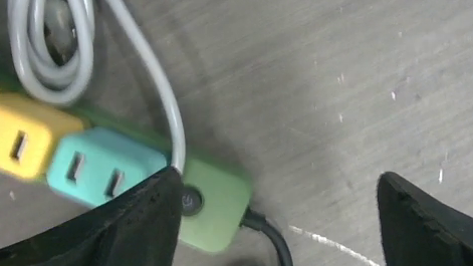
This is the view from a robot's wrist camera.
If a tool sits on the right side of the teal plug at [102, 162] in the camera's view and pushes it sideways, will the teal plug at [102, 162] move away from the gripper?

Yes

If you spun the picture half a turn, which of the green power strip or the yellow plug at [8, 131] would sit higher in the frame?

The green power strip

In a left-right flipped copy of this picture, which side would the teal plug at [102, 162] be on relative to the green power strip, right or left?

Right

When the wrist drifts right in the image from above the green power strip, is it going toward or away from the yellow plug at [8, 131]?

Away from

When handing tools across in bottom-to-top image order, which of the yellow plug at [8, 131] or the green power strip passes over first?

The green power strip

